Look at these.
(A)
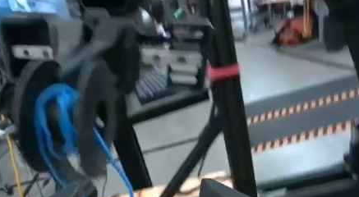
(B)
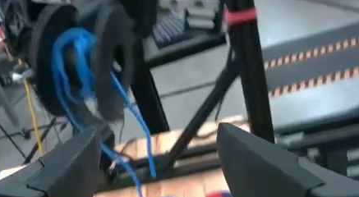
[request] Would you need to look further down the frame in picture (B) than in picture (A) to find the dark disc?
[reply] no
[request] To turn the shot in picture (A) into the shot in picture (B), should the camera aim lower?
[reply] yes
